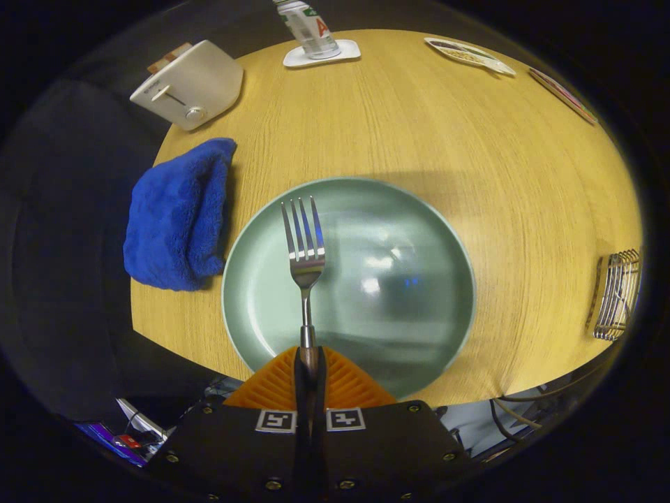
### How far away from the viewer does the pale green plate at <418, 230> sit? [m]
0.165

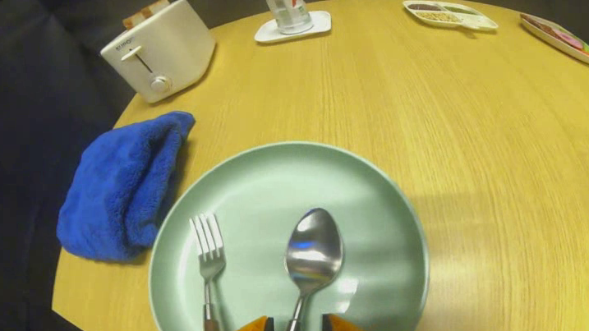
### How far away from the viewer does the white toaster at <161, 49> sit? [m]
0.331

